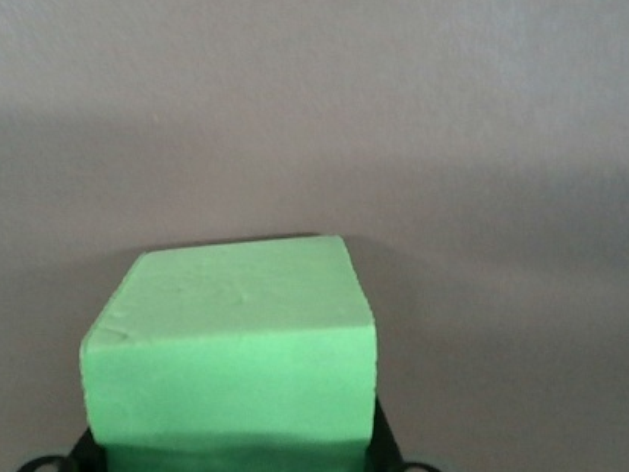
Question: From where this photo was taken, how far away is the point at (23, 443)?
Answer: Roughly 18.9 cm.

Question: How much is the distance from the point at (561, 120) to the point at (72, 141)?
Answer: Roughly 14.6 cm.

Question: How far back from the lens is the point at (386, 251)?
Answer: Roughly 18.4 cm.

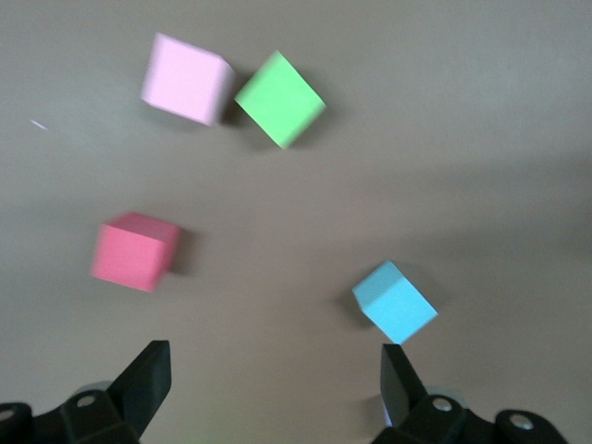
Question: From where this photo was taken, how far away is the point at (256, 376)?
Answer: Roughly 47.2 cm.

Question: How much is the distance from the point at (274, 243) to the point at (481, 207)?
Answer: Roughly 25.3 cm.

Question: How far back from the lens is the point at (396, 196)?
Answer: Roughly 42.3 cm.

